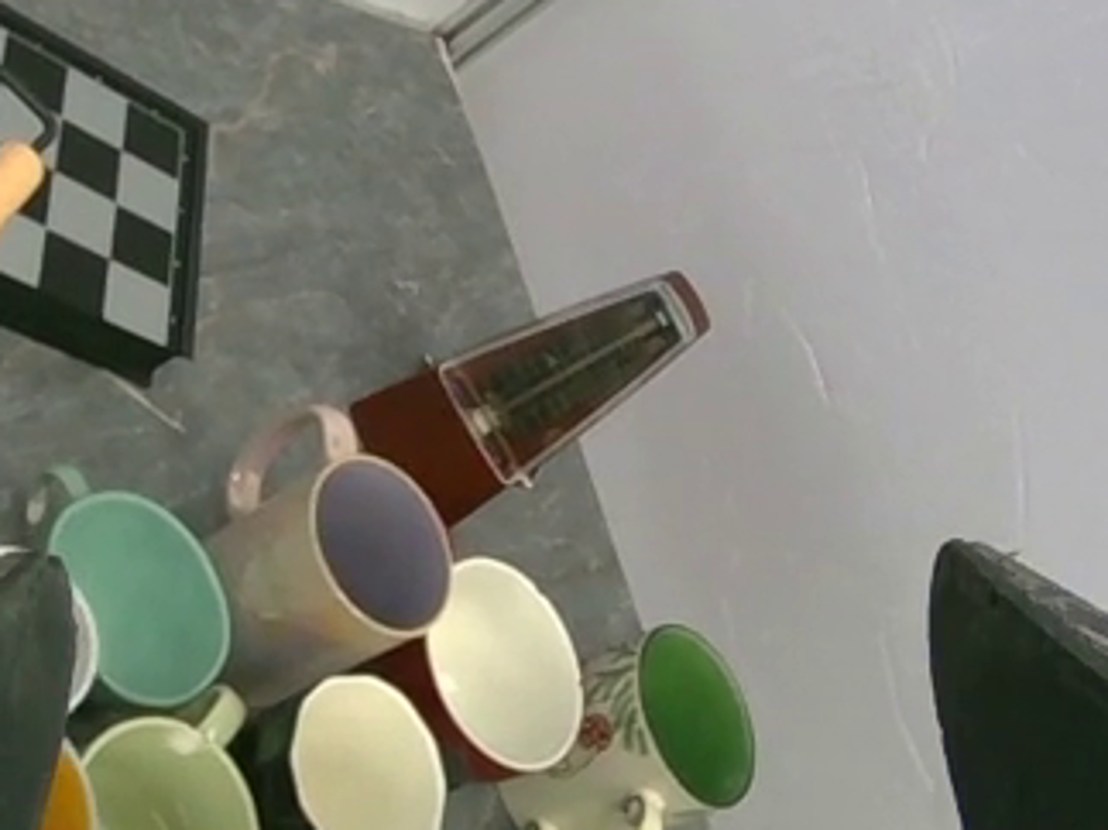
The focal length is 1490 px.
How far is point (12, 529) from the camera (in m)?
0.66
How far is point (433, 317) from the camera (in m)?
0.97
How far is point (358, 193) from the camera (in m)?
0.96
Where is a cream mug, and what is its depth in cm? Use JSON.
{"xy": [313, 564], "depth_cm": 63.2}
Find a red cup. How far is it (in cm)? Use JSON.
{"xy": [485, 670], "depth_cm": 78.5}
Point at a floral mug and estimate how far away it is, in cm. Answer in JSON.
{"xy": [656, 763], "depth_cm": 76.3}
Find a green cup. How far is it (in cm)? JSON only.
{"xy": [142, 574], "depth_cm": 66.0}
